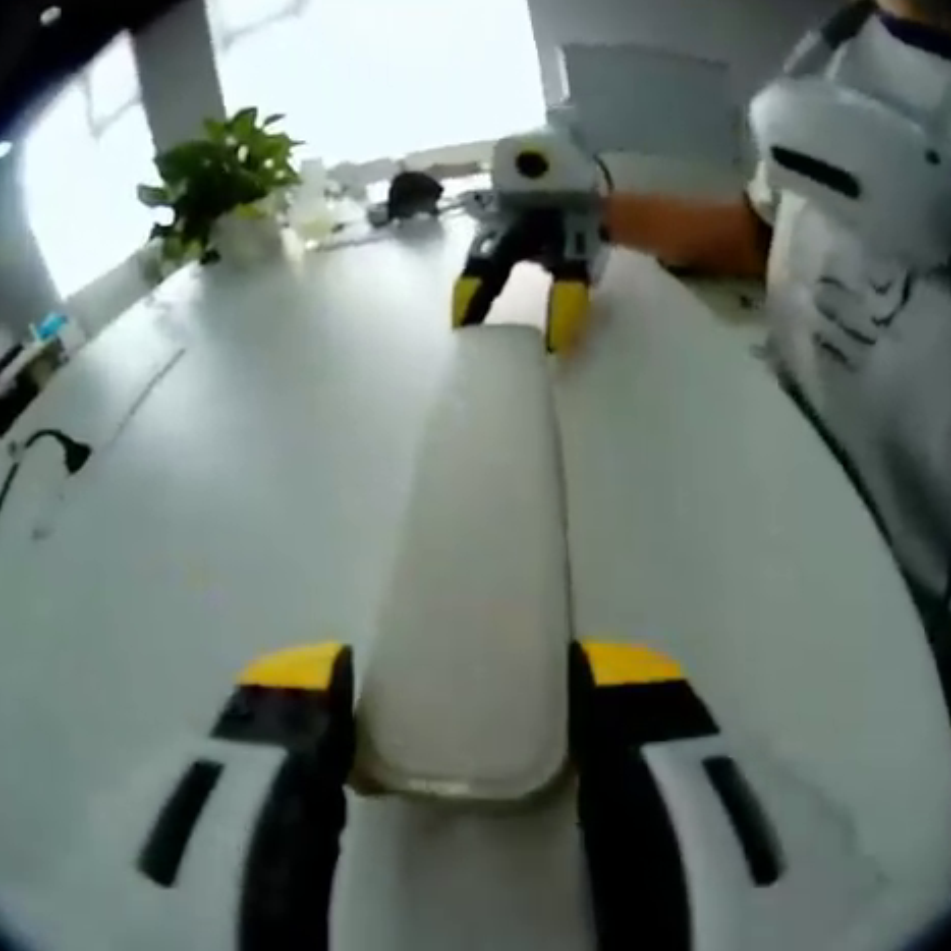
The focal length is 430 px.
**How far off is the leafy green plant from whoever took this picture? Tell me briefly.**
Depth: 0.618 m.

**Tell me how wide the case is. Tell me briefly.**
0.057 m or so.

**What is the Euclidean distance between the white table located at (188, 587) and the case located at (473, 558)? Tell me briefly.**
~0.154 m

